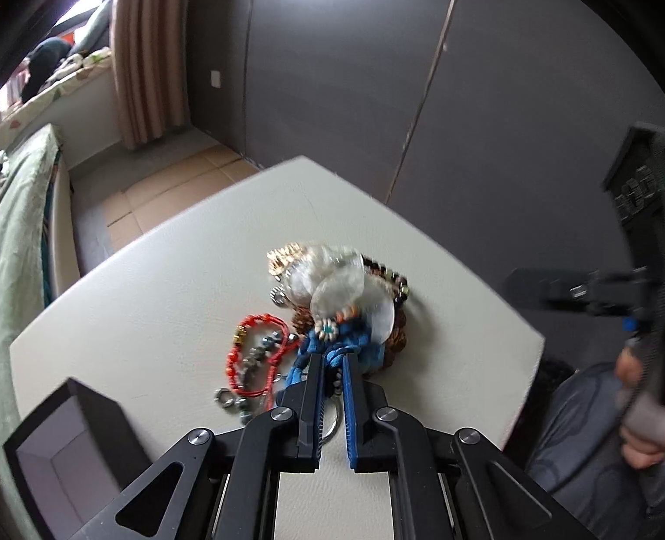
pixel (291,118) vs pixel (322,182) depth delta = 49.7 cm
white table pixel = (164,268)
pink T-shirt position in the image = not found
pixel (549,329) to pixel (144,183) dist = 159.9 cm
